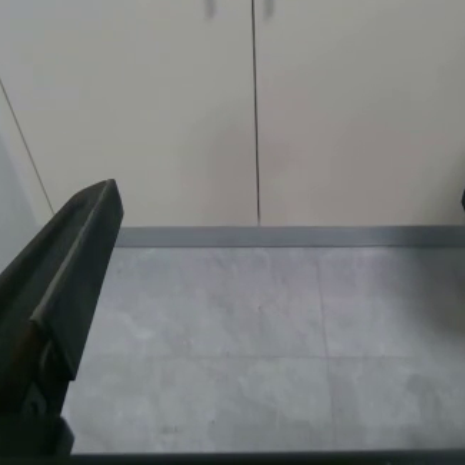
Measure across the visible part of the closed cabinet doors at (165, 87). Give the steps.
True span: about 40.5 cm
Edge pixels: (3, 87), (253, 87)
Span in pixels = 253 - 3 = 250 px
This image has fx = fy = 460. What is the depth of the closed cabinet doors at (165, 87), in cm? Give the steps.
Depth = focal length * true span / span in pixels = 460 * 40.5 / 250 = 74.5 cm
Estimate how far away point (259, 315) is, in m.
0.92
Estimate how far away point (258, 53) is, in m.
0.71
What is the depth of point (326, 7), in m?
0.67
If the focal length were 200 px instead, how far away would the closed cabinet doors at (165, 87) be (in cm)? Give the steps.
Depth = focal length * true span / span in pixels = 200 * 40.5 / 250 = 32.4 cm
